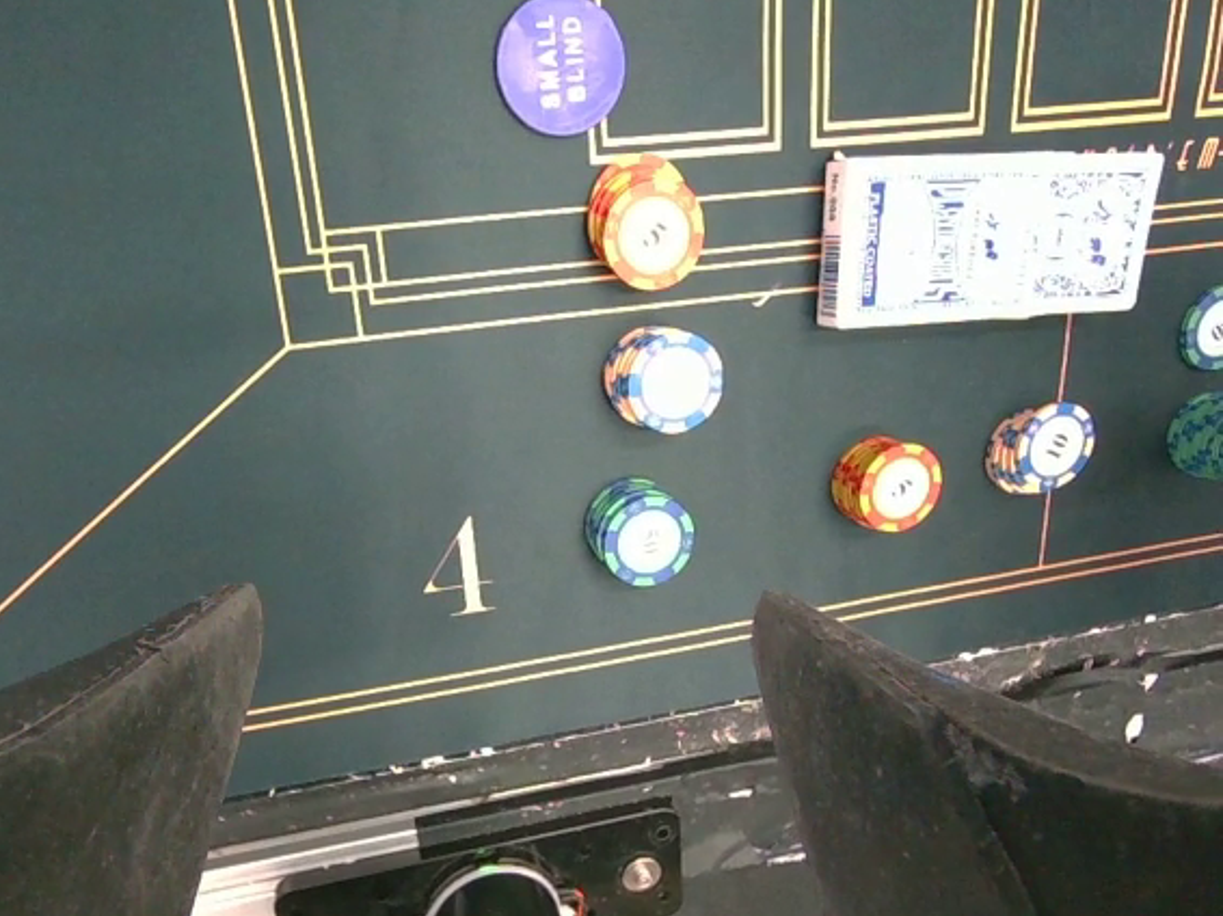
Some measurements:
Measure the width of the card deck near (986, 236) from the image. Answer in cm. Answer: roughly 6.7 cm
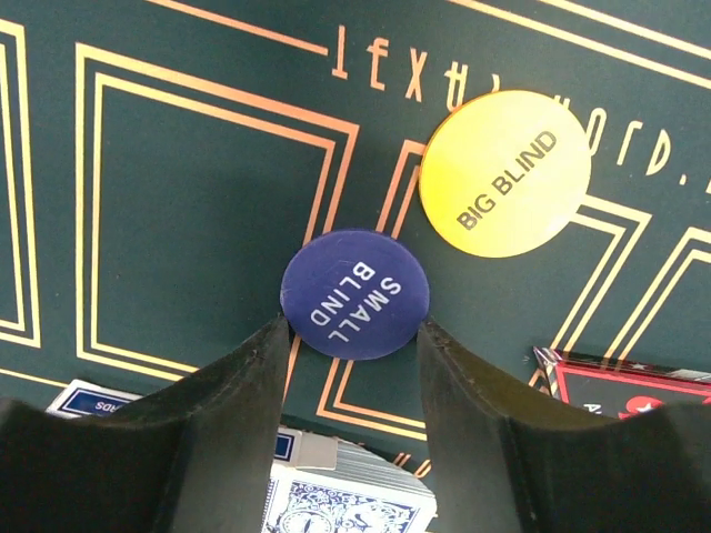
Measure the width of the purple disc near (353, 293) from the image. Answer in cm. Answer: roughly 4.7 cm
